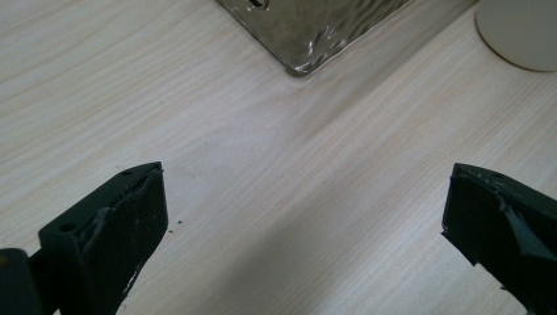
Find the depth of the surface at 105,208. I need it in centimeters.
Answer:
Approximately 6.4 centimeters
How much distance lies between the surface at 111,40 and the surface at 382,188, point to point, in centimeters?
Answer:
Approximately 20.3 centimeters
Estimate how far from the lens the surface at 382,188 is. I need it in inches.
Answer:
Approximately 6.6 inches
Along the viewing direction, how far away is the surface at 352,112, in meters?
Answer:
Approximately 0.183 meters
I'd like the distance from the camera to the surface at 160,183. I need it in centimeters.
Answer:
Approximately 8.5 centimeters
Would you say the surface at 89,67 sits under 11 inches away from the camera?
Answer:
Yes
